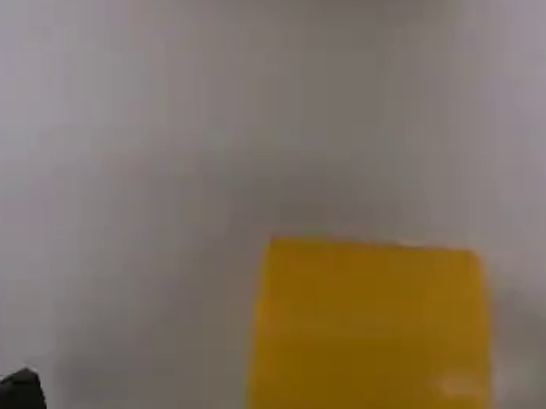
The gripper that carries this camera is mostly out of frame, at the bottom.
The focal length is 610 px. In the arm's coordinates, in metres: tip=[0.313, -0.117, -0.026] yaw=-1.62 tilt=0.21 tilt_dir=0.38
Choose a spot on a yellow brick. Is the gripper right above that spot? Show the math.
Yellow brick: at (372, 347)
Spot straight below the gripper: (343, 402)
Gap right in the image ≈ 0.005 m
Gap up in the image ≈ 0.019 m
Image right, in the arm's axes = (cos(yaw), sin(yaw)) = (cos(-1.62), sin(-1.62)) = (-0.049, -0.999)
Image up, in the arm's axes = (-sin(yaw), cos(yaw)) = (0.999, -0.049)
Move = gap right · image right + gap up · image up = 0.005 · (-0.049, -0.999) + 0.019 · (0.999, -0.049) = (0.019, -0.006) m
Target = tip + move = (0.313, -0.117) + (0.019, -0.006) = (0.332, -0.123) m
Length of the move = √(0.019² + (-0.006)²) = 0.01992 m
Lined up (within 0.02 m)? 0.01992 < 0.02, so yes
